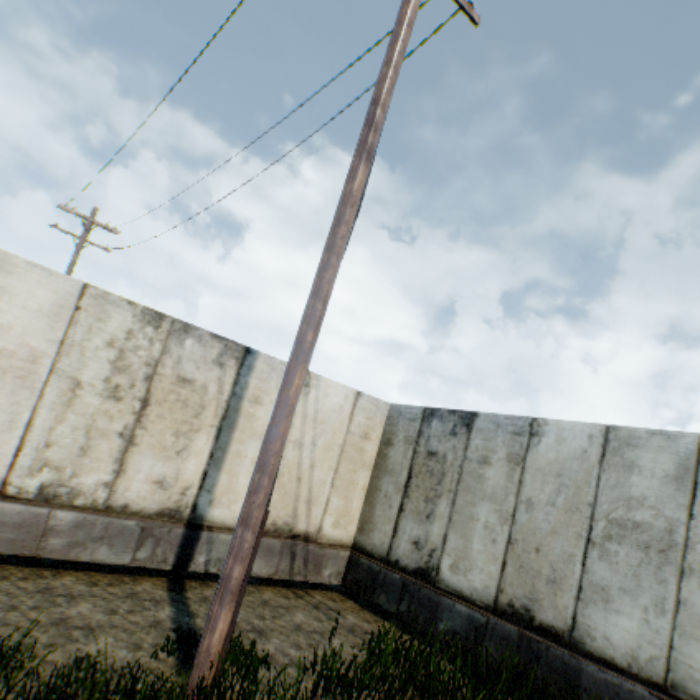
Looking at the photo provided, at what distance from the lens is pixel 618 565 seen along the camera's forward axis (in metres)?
6.20

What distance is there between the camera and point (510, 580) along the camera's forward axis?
23.9 ft

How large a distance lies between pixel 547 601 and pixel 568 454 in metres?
2.02

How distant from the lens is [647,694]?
5426 mm

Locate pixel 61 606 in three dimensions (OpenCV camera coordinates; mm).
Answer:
(-3219, 2926, 6205)

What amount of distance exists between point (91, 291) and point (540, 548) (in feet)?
23.7

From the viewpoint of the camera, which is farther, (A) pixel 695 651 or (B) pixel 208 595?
(B) pixel 208 595

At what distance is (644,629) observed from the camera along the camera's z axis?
18.7 ft

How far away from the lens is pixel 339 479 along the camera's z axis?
1005 centimetres

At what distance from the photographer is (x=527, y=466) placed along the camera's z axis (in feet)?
25.4

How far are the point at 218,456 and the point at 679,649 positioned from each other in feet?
22.4

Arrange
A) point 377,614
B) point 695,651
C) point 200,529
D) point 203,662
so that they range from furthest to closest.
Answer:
point 377,614 → point 200,529 → point 695,651 → point 203,662

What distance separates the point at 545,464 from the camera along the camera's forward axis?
750 centimetres

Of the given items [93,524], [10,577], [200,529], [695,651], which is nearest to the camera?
[695,651]

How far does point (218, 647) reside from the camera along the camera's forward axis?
478 centimetres

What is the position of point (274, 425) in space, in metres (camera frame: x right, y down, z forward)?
(-0.70, 0.75, 5.18)

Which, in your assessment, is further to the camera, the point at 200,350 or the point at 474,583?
the point at 200,350

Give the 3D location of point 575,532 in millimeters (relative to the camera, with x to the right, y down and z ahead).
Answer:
(3067, 2492, 6781)

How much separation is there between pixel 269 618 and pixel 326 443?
10.6 feet

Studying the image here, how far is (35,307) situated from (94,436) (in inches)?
73.6

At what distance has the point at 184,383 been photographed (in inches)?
332

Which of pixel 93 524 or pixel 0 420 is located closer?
pixel 0 420

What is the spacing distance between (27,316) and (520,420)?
23.2ft
